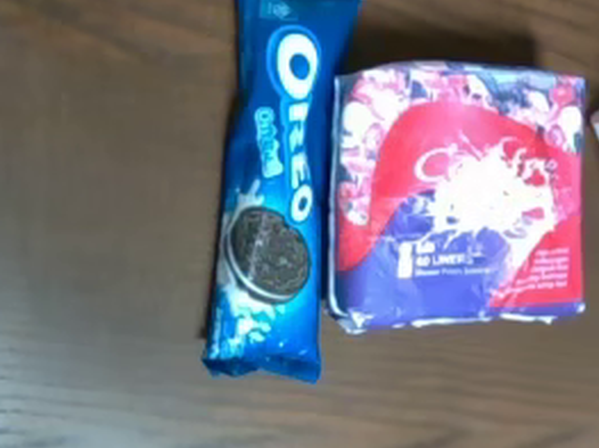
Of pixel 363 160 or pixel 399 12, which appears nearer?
pixel 363 160

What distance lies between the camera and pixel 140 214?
13.78 inches

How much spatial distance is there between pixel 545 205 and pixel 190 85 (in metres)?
0.18

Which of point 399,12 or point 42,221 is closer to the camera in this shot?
point 42,221

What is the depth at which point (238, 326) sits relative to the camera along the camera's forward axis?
347mm

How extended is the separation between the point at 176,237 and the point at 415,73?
0.14m

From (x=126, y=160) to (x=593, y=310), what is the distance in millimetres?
290

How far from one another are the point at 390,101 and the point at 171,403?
179mm

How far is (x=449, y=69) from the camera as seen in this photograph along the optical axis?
13.52 inches

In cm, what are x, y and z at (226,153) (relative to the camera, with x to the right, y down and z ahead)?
(-3.6, -3.4, 36.2)

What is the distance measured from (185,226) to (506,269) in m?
0.15

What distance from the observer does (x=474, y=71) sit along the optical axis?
34.7 cm

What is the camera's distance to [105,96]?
13.41 inches

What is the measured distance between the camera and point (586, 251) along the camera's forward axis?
1.458 ft

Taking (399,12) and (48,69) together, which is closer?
(48,69)

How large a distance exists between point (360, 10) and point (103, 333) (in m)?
0.21

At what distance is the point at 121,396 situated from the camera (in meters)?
0.35

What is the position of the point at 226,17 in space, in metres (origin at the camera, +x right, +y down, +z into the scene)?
(-0.035, -0.099, 0.358)

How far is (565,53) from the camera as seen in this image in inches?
16.84

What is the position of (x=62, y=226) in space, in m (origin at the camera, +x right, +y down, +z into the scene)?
(-0.109, 0.001, 0.338)

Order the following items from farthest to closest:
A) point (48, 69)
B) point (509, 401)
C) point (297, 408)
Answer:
point (509, 401)
point (297, 408)
point (48, 69)

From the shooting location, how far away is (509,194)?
0.34 meters

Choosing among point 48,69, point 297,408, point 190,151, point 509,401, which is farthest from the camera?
point 509,401
